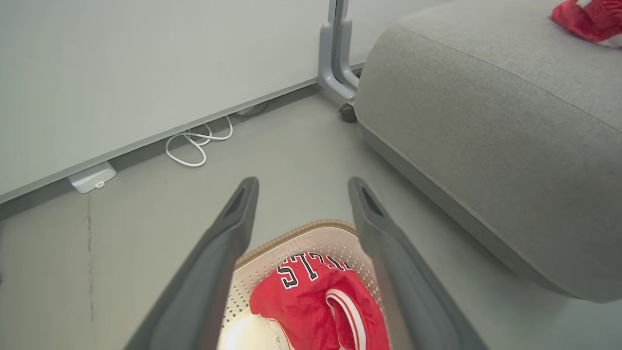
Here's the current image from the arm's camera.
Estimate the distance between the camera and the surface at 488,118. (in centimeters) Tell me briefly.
Around 33.2 centimeters.

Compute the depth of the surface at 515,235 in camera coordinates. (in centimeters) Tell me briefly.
35.4 centimeters.

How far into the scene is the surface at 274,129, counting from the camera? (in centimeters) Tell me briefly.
I'd say 73.3 centimeters.

